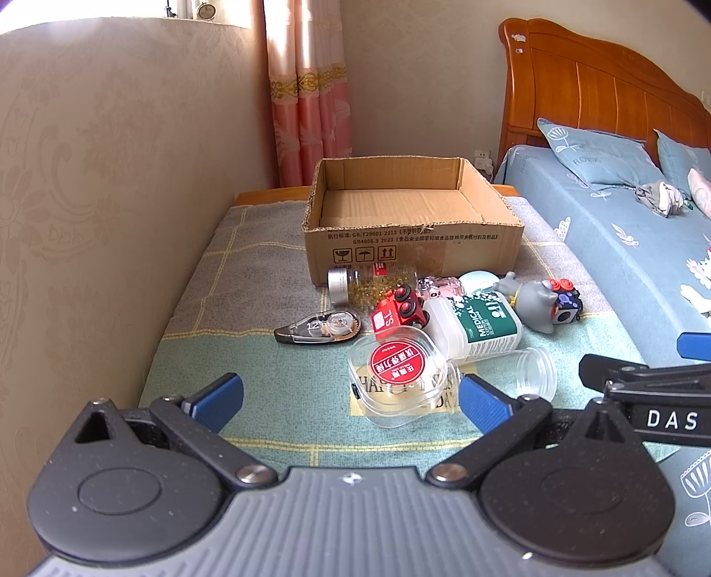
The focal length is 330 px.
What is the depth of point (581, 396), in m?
0.258
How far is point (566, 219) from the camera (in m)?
0.856
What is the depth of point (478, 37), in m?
1.041
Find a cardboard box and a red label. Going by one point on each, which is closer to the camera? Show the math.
Cardboard box: at (396, 229), depth ≈ 33.8 cm
Red label: at (396, 361), depth ≈ 26.1 cm
Comparison: 26.1 < 33.8
Closer to the camera: red label
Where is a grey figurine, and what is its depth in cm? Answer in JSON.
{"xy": [532, 299], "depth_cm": 30.1}
